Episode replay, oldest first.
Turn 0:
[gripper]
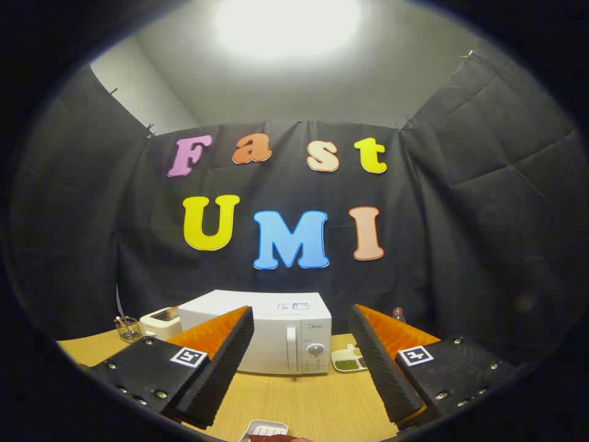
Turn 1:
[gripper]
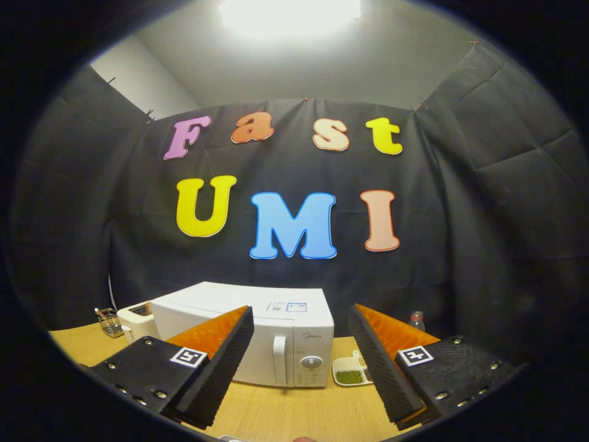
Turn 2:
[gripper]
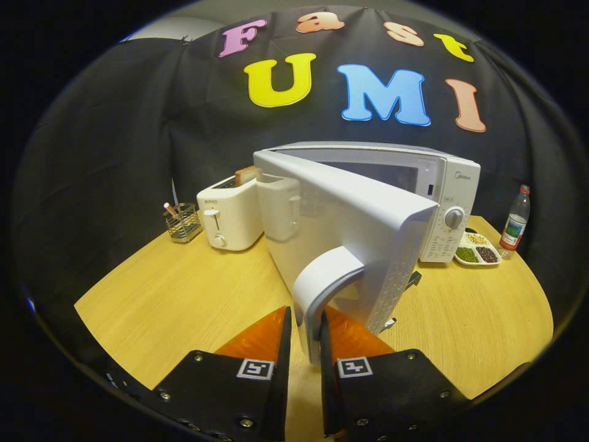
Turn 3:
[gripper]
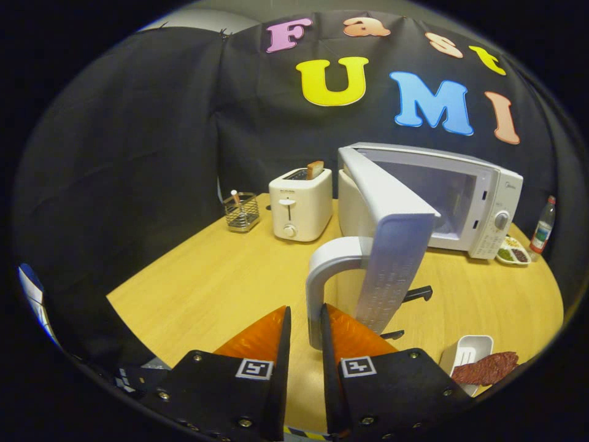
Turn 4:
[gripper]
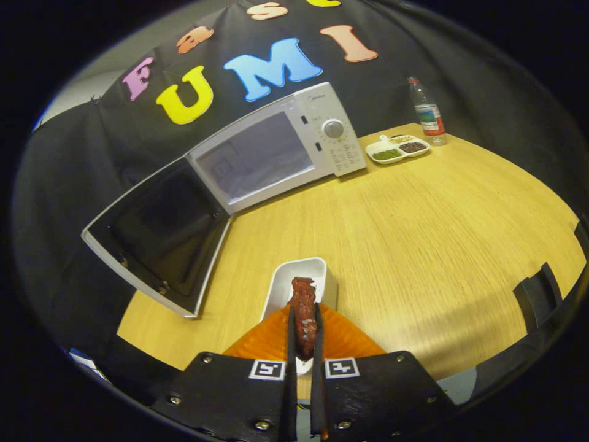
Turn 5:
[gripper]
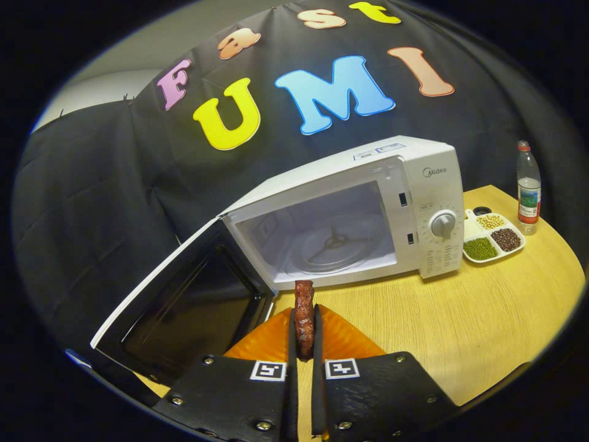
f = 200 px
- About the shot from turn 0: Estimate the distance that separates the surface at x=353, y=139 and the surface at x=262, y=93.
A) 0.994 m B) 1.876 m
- B
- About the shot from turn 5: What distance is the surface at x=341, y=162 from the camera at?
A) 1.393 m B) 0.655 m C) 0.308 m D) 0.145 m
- C
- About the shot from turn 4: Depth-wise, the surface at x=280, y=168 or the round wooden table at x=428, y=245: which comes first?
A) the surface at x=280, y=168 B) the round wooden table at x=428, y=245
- B
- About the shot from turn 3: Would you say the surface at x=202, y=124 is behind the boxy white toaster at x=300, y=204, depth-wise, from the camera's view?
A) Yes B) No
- A
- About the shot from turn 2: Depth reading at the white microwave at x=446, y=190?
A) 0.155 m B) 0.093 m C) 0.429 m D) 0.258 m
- D
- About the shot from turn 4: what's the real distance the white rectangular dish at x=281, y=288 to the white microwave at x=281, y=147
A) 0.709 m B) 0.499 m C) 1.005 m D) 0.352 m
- D
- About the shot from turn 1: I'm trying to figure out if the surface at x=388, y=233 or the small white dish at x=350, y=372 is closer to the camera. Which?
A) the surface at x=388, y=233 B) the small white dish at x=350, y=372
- B
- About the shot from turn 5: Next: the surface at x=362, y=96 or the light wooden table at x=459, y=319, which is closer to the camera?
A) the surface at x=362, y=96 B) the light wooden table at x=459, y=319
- B
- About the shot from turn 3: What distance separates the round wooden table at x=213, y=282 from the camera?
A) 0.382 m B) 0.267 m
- A
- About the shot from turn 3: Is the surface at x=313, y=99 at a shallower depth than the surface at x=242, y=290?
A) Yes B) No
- B
